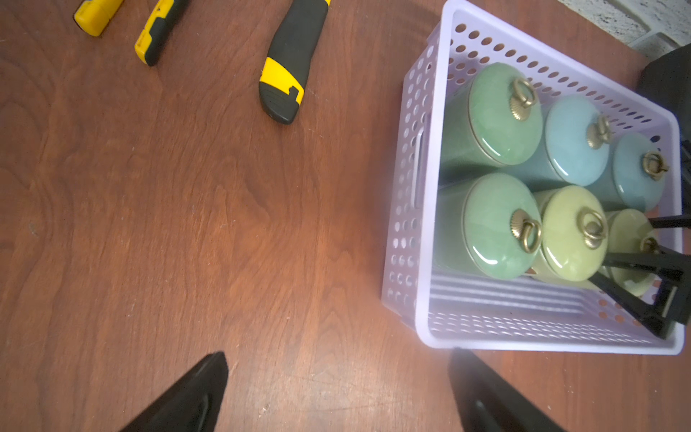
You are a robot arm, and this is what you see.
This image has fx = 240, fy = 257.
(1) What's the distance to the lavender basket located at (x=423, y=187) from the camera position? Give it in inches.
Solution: 7.1 in
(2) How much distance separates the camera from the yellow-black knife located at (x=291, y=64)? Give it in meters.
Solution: 0.215 m
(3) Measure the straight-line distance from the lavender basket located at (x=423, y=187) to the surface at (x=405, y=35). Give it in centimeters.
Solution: 20.0 cm
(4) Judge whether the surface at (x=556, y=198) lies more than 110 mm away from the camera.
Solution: yes
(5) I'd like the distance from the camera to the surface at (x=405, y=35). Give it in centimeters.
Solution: 27.6 cm
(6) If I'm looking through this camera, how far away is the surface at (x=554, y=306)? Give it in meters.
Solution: 0.317 m
